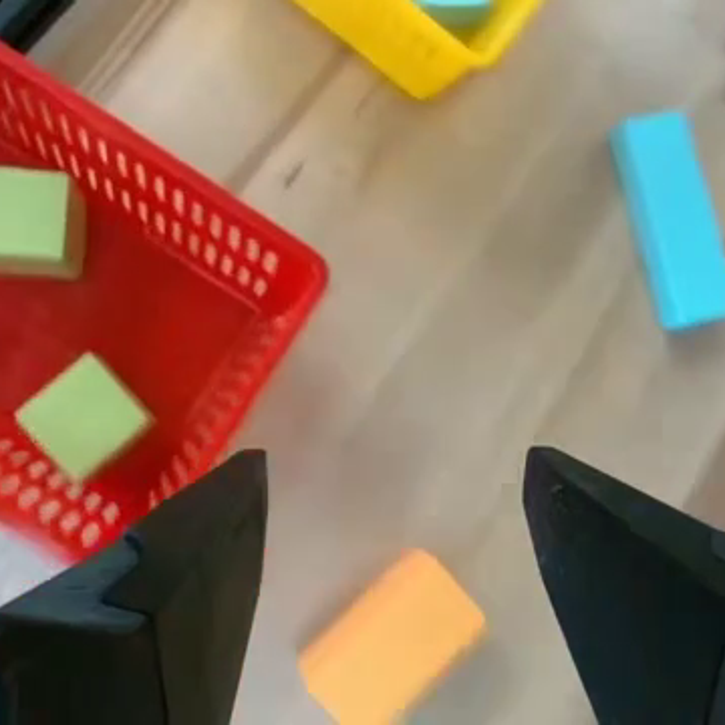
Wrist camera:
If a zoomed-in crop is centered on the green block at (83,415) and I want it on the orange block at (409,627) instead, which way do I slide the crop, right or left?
right

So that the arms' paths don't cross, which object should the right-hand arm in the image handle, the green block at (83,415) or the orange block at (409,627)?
the orange block

